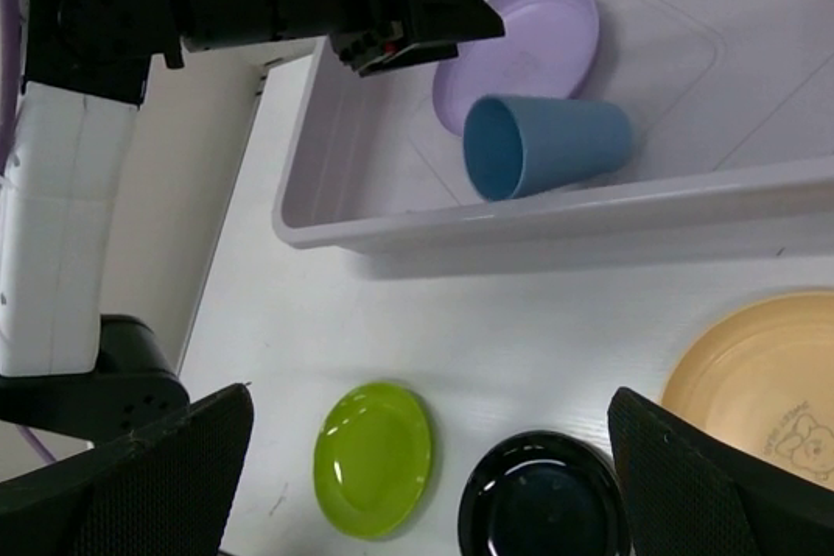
- For someone behind the camera facing the same way, is the black plate located at (543, 533) on their right-hand side?
= yes
- Would you be wrong to say the pale orange-yellow plate located at (817, 382) is in neither the centre nor the right of the picture?
= yes
